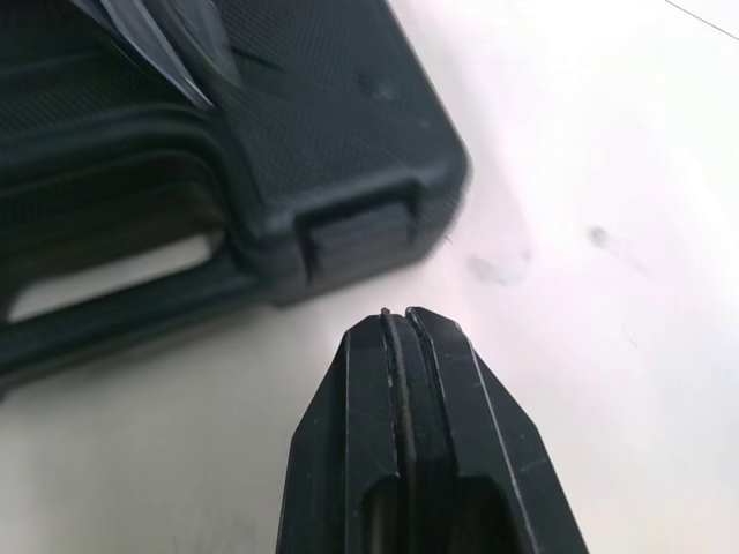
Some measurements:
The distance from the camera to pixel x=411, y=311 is 3.3 inches.
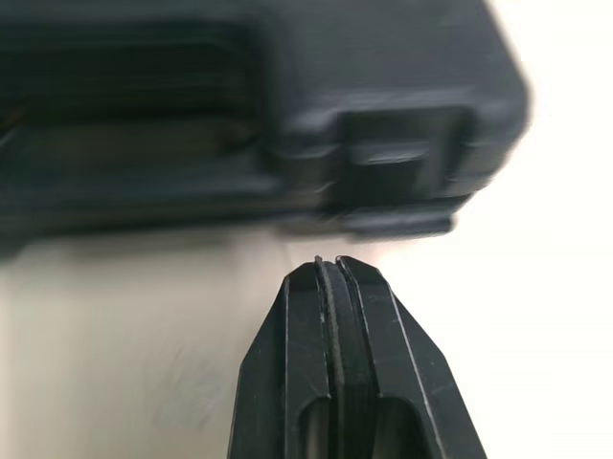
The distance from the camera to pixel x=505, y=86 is 3.3 inches.
